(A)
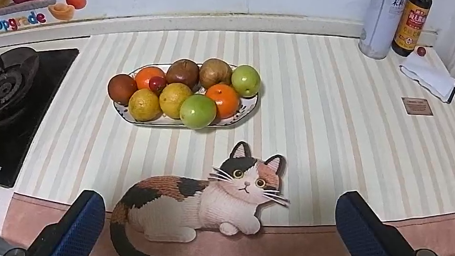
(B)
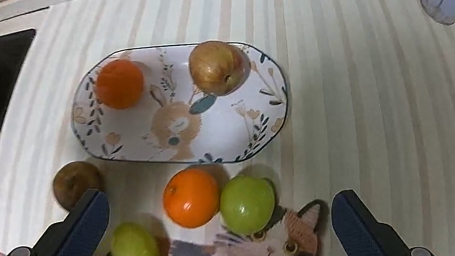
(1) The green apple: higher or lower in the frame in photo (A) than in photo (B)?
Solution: higher
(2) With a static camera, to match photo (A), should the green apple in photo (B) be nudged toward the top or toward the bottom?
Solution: toward the top
